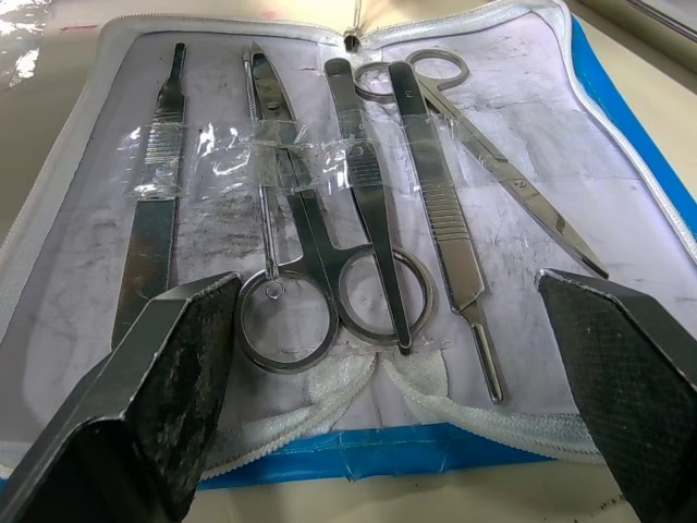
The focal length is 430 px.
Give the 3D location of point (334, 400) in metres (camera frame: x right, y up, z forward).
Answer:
(-0.003, -0.027, 0.083)

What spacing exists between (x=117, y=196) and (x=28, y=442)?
6.1 cm

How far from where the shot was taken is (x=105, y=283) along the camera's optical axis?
0.10 meters

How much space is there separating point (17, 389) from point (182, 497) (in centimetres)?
4.1

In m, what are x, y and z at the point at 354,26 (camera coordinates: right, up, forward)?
(0.002, 0.093, 0.171)

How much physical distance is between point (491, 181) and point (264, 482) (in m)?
0.09

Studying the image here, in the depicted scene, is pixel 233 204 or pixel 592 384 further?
pixel 233 204

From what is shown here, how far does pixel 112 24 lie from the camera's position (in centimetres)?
15.5

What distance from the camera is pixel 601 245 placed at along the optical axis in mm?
107

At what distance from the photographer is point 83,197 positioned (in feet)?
0.36

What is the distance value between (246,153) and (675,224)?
11.4 centimetres

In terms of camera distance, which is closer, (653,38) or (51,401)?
(51,401)

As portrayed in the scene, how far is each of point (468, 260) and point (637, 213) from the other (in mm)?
50

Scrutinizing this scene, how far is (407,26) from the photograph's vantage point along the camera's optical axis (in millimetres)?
161

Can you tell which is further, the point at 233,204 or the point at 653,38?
the point at 653,38

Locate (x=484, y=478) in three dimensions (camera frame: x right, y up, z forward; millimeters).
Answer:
(25, -40, 78)

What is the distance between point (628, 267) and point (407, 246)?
0.176ft

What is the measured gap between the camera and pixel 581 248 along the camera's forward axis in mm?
105

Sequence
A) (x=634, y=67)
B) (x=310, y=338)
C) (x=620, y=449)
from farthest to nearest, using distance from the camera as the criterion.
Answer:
(x=634, y=67) → (x=310, y=338) → (x=620, y=449)

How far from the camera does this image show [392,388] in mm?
85

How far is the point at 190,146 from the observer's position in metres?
0.12

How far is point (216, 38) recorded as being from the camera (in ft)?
0.54

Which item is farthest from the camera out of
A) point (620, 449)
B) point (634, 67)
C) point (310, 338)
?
point (634, 67)
